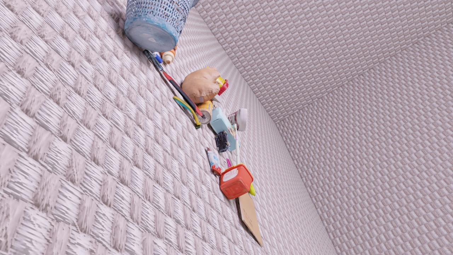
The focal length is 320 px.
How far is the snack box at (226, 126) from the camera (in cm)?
125.9
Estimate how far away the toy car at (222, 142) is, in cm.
117.6
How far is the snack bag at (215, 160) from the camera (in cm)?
100.5
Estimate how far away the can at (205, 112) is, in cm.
116.2
